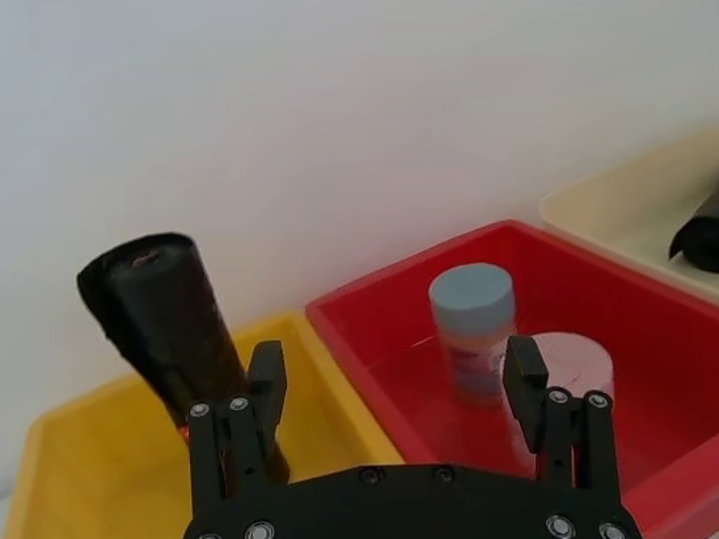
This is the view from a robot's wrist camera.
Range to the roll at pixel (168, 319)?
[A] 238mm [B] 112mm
A
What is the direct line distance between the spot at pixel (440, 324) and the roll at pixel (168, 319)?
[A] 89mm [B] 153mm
B
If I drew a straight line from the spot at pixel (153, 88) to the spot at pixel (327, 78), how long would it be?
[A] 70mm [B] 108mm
B
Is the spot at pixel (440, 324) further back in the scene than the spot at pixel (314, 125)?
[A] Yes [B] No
B
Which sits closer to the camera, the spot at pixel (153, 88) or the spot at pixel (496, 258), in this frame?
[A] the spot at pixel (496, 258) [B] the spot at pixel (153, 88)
B
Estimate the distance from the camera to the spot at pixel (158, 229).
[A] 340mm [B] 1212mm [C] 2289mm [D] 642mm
A
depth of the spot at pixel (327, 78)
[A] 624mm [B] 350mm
B
